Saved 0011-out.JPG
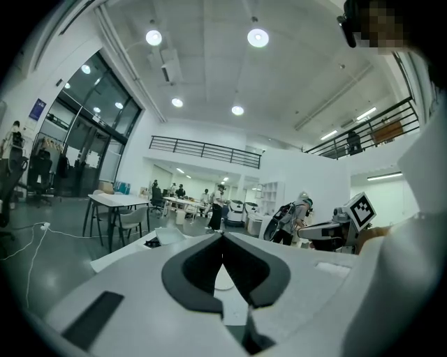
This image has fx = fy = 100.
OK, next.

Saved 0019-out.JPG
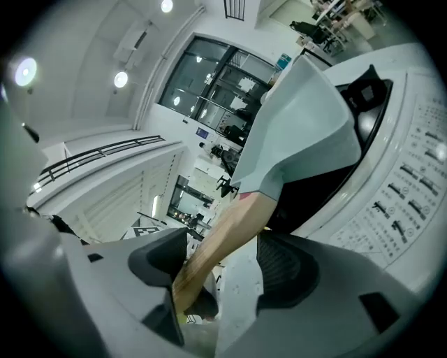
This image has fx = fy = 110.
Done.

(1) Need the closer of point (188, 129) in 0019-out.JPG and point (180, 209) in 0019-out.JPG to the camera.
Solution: Point (188, 129) in 0019-out.JPG.
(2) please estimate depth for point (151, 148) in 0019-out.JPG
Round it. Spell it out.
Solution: Two hundred fifty-eight centimetres.
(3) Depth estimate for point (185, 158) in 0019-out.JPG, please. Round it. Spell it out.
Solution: Four hundred forty-five centimetres.
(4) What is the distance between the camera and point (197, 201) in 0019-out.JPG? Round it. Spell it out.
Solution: Five hundred thirty-six centimetres.
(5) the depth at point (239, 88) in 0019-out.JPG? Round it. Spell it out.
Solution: Three hundred twenty-six centimetres.
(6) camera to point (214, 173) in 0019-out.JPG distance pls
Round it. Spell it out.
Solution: Four hundred thirteen centimetres.
